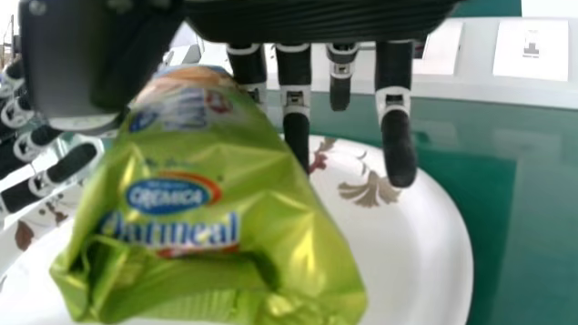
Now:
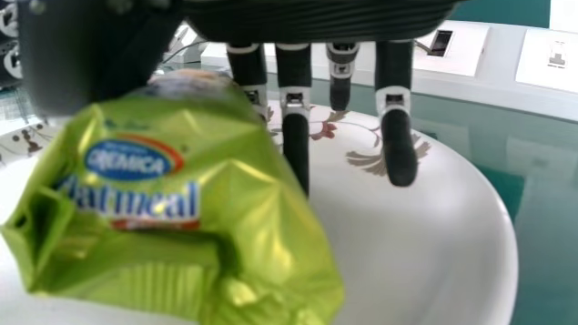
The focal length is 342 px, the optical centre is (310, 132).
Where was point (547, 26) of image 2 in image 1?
[519, 15]
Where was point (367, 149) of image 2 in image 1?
[356, 179]
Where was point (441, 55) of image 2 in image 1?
[420, 57]
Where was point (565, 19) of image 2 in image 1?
[536, 4]
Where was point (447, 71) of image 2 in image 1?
[427, 72]
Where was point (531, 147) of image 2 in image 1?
[508, 147]
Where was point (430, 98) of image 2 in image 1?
[415, 100]
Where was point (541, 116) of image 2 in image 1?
[520, 105]
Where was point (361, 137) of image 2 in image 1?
[350, 165]
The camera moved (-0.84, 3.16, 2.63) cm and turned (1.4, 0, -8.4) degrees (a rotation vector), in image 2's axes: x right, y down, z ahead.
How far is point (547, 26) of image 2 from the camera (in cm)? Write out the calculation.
Same point in image 1: (519, 15)
Lens distortion: too large to triangulate
Depth by eye ≈ 38.3 cm
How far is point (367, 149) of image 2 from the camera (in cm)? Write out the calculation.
Same point in image 1: (356, 179)
Lens distortion: small
With the camera's turn undone = (356, 179) rotated by (-1.4, 0, 8.4) degrees = (348, 194)
Parallax in y = 194 − 149 = 45 px
Pixels from centre = 194 − 132 = 62 px
Depth = (focal length × move down − pixels from centre × move ahead) ÷ parallax = (342 × 3.16 − 62 × 2.63) ÷ 45 = (1080.72 − 163.06) ÷ 45 = 917.66 ÷ 45 = 20.4 cm
